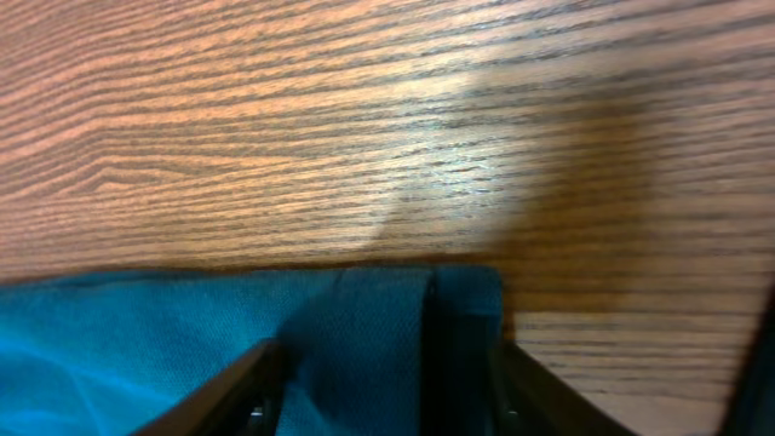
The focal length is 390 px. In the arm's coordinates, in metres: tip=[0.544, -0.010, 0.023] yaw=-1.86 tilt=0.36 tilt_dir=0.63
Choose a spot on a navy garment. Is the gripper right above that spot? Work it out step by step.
Navy garment: at (119, 338)
Going straight down, the gripper lands at: (383, 360)
Offset right in the image ≈ -0.094 m
Offset up in the image ≈ -0.014 m (measured parallel to the ground, though from here the point appears above the landing spot)
Image right, in the arm's axes = (cos(yaw), sin(yaw)) = (cos(-1.86), sin(-1.86)) = (-0.285, -0.958)
Image up, in the arm's axes = (-sin(yaw), cos(yaw)) = (0.958, -0.285)
Move = offset right × image right + offset up × image up = -0.094 × (-0.285, -0.958) + (-0.014) × (0.958, -0.285) = (0.013, 0.094) m
Goal = tip + move = (0.544, -0.010) + (0.013, 0.094) = (0.557, 0.084) m
Distance to move = √(0.013² + 0.094²) = 0.095 m
Lined up (within 0.02 m)? 0.095 ≥ 0.02, so no
